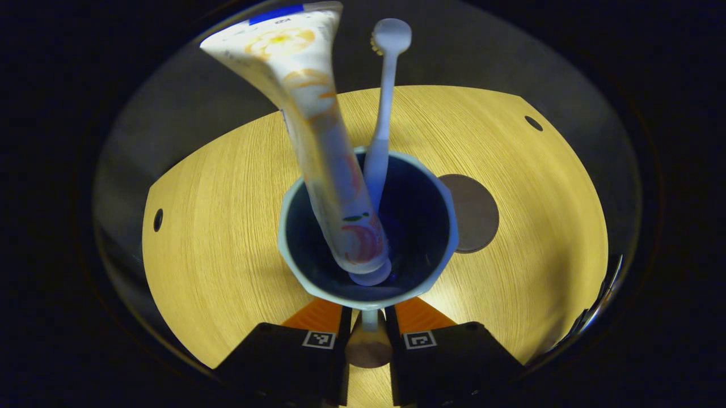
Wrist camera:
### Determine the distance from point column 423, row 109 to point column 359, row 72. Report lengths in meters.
0.133 meters.

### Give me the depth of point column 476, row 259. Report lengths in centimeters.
15.9 centimeters.

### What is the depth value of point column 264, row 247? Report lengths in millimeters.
176 millimeters.

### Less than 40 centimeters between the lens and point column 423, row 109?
Yes.

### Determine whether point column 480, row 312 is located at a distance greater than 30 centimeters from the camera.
No.

